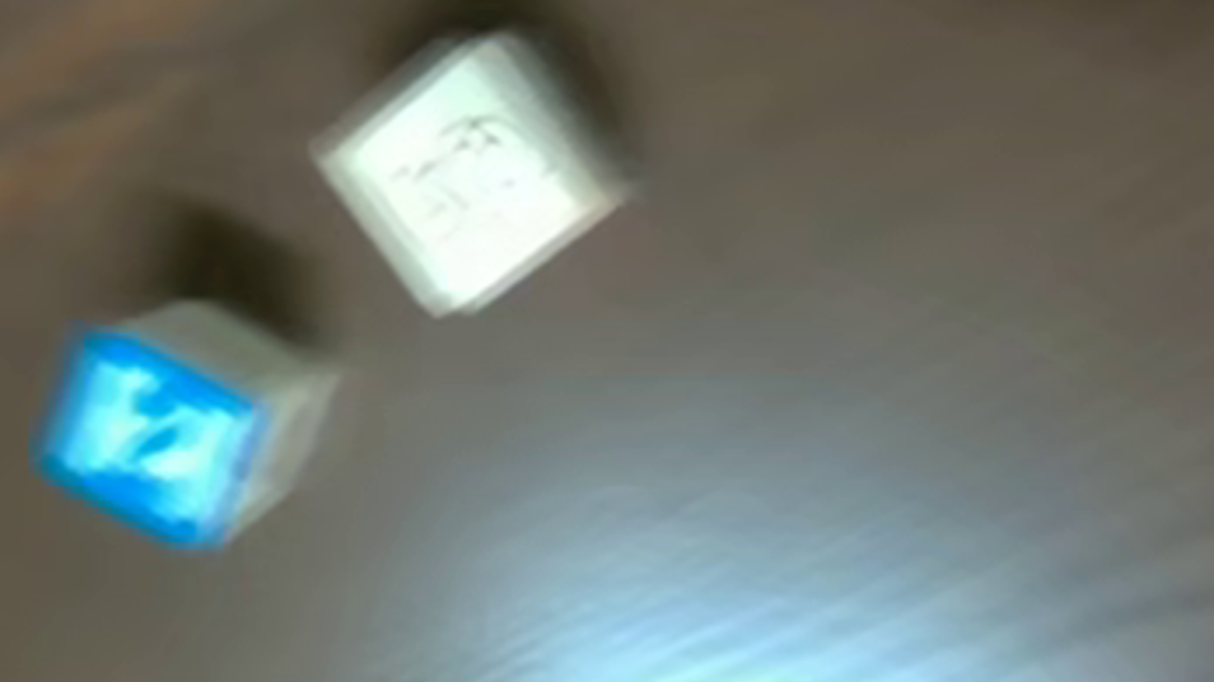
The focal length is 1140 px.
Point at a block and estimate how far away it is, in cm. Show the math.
Position in the image: (474, 180)
Edge pixels: (404, 78), (539, 261)
Apparent size = √((539 − 404)² + (261 − 78)²) = 227 px
True size ≈ 3.3 cm
Depth = focal length × true size / apparent size = 1140 × 3.3 / 227 = 16.6 cm
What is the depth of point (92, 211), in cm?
21.2
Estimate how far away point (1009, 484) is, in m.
0.198
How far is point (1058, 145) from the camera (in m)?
0.182
